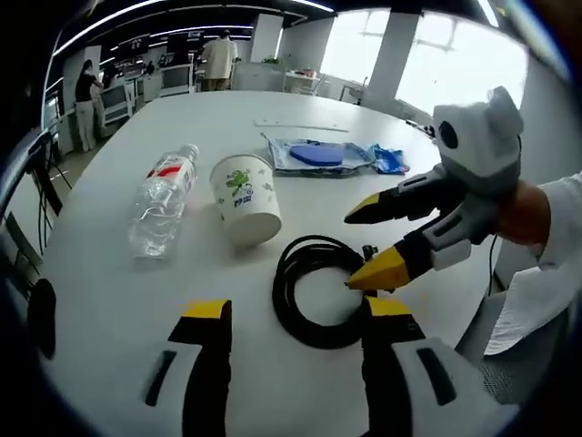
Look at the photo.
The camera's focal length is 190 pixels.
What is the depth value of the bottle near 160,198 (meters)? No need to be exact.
0.15 meters
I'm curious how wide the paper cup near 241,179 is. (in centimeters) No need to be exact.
6 centimeters
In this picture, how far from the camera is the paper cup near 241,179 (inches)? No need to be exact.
7 inches
